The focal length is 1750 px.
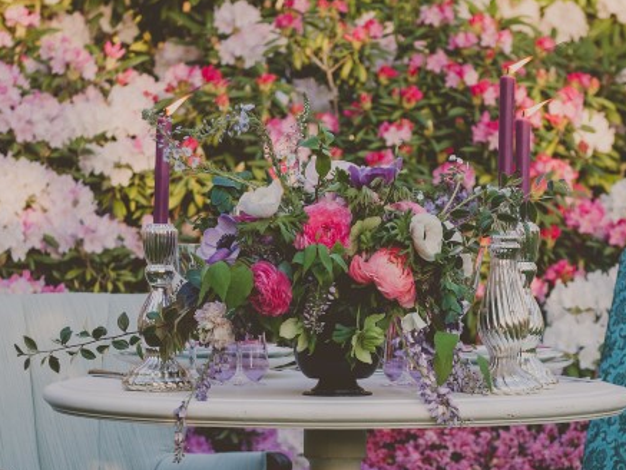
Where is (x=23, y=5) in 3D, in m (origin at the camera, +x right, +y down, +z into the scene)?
(-1.06, -0.84, 6.55)

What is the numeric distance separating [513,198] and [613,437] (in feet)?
3.29

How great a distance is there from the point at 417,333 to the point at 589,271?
2.55m

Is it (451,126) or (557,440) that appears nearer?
(557,440)

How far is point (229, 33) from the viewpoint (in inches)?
240

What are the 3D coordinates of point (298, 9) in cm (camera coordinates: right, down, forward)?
(-5, -75, 587)

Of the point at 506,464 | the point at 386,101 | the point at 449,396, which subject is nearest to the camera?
the point at 449,396

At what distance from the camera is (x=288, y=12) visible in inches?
232

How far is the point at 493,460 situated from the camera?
4815 millimetres

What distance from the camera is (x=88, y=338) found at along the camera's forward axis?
13.4 feet

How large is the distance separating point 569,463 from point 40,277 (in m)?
1.73

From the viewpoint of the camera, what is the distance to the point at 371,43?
583 centimetres

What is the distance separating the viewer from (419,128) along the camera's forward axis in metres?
5.72

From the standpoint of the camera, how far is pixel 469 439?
4836 mm

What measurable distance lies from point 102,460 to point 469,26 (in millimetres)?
2361

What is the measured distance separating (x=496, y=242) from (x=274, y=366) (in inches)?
24.2

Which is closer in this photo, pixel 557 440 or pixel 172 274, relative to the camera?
pixel 172 274

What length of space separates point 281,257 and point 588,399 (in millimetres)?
597

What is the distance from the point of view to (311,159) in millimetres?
3290

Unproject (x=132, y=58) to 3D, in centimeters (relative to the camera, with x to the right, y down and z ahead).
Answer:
(-65, -63, 635)

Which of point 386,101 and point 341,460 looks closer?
point 341,460

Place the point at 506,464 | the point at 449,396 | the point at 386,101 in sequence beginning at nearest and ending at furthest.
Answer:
the point at 449,396
the point at 506,464
the point at 386,101

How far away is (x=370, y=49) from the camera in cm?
583
